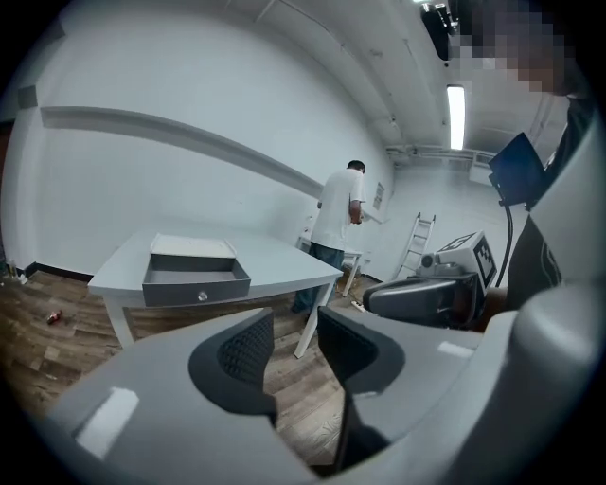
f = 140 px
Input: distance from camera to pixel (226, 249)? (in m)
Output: 0.42
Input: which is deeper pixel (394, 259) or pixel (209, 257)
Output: pixel (394, 259)
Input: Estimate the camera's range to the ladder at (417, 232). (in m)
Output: 2.56
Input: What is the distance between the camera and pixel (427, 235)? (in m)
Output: 2.35
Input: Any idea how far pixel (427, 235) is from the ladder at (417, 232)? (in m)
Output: 0.24
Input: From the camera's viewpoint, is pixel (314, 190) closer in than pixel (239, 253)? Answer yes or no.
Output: no
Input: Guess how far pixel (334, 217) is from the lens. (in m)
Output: 1.17
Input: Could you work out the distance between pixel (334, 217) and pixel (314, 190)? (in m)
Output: 0.73
